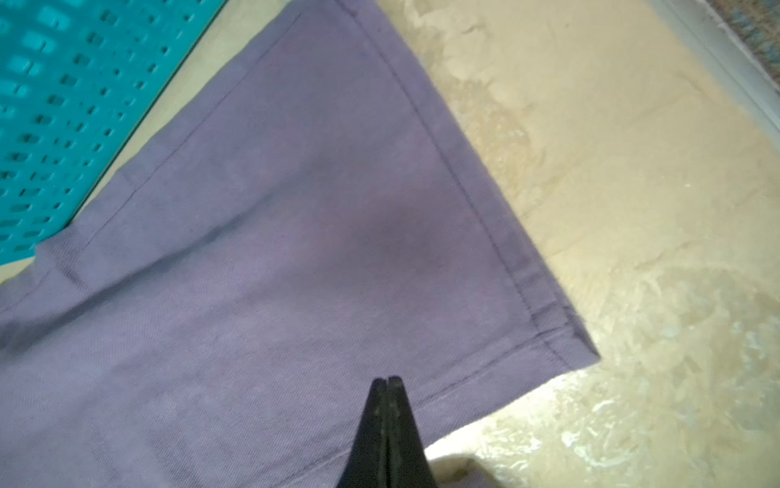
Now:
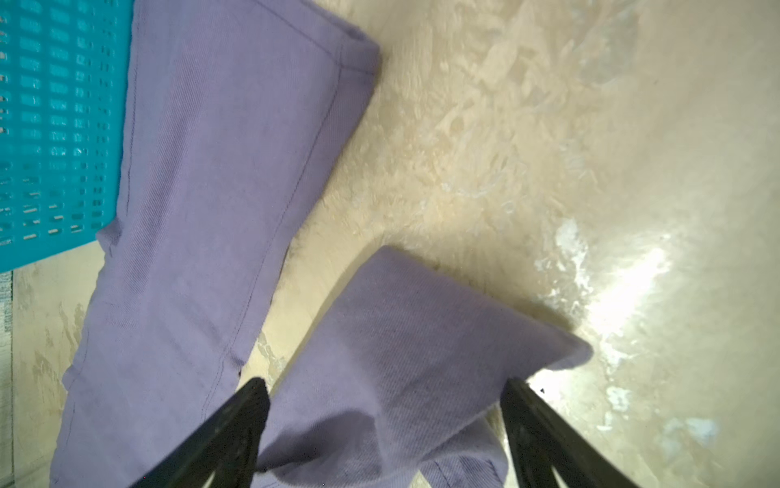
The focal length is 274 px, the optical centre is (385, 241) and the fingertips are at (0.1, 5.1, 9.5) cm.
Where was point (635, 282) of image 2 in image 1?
out of view
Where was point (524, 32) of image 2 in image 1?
[696, 346]
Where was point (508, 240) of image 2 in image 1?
out of view
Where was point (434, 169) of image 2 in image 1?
[561, 416]
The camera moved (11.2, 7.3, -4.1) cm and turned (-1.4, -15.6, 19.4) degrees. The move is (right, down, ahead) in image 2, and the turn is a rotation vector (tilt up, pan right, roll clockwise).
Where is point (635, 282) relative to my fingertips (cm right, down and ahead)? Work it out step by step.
In image 1: out of view, so can't triangulate
Depth by eye ≈ 11.7 cm
Right of the camera ≈ 10.7 cm
Down from the camera ≈ 1.6 cm
Offset = (right, down, depth) - fingertips = (10.7, 1.6, 11.7) - (0.1, 5.1, 9.5) = (10.6, -3.5, 2.2) cm
If I closed now, would that point be between the fingertips? no
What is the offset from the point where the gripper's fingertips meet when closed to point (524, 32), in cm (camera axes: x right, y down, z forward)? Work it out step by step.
In image 1: (696, 346)
Lens distortion: small
Corrected for the turn = (696, 346) rotated by (1.4, 15.6, -19.4) degrees = (981, 209)
Shift in x = 981 - 524 = 457 px
Pixels from centre = 981 - 385 = 596 px
Depth = (focal length · move right - pixels from centre · move ahead) / shift = (274 · 11.2 - 596 · (-4.1)) / 457 = (3068.8 - (-2443.6)) / 457 = 5512.4 / 457 = 12.1 cm
Right of the camera ≈ 6.2 cm
Down from the camera ≈ -8.6 cm
Offset = (right, down, depth) - fingertips = (6.2, -8.6, 12.1) - (0.1, 5.1, 9.5) = (6.1, -13.7, 2.6) cm
If I closed now, would that point be between the fingertips? no
